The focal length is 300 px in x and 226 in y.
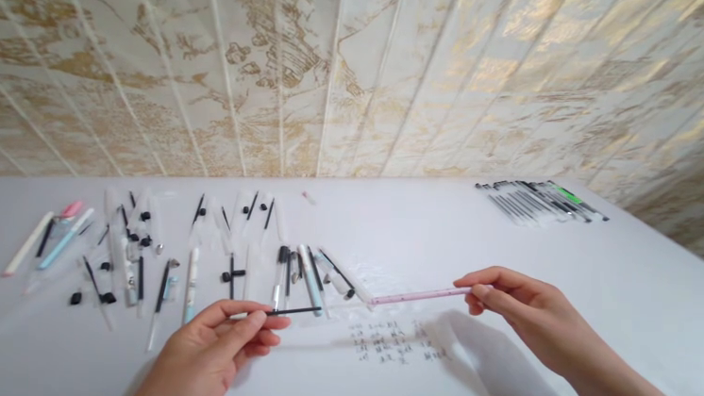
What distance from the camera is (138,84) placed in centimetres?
34.5

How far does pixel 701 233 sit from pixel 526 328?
1131 mm

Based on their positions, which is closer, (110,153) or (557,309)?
(557,309)

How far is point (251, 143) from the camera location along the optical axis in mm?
460

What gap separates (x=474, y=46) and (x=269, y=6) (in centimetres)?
25.7

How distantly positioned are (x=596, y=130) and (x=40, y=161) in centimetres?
99.3

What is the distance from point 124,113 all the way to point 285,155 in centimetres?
23.5

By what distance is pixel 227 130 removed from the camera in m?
0.429

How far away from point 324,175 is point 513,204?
0.373 metres

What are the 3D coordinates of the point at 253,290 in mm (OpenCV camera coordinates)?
(-116, 143, 341)

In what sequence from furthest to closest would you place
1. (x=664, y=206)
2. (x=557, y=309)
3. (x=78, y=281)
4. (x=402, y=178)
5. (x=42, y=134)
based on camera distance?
(x=664, y=206) > (x=402, y=178) > (x=42, y=134) > (x=78, y=281) > (x=557, y=309)

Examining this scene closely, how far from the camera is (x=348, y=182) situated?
57.1 centimetres

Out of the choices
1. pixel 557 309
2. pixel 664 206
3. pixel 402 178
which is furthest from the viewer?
pixel 664 206

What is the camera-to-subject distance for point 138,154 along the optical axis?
17.39 inches

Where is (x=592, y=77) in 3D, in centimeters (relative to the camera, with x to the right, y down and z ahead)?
(36.6, -24.7, 48.1)

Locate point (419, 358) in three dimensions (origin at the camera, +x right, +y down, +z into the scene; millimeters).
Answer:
(67, 218, 316)

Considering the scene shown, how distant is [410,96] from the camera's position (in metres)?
0.434

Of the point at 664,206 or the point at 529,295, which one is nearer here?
the point at 529,295

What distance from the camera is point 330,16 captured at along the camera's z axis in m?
0.321

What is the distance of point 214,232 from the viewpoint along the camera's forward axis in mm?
403

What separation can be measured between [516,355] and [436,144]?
0.410m

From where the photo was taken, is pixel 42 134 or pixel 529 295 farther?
pixel 42 134

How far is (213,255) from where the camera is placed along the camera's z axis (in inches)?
14.61
